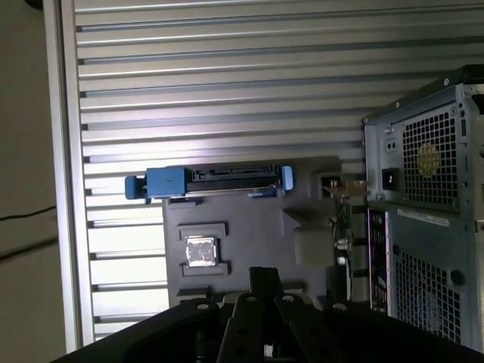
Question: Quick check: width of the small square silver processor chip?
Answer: 35 mm

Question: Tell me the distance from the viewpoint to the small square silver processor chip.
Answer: 344 mm

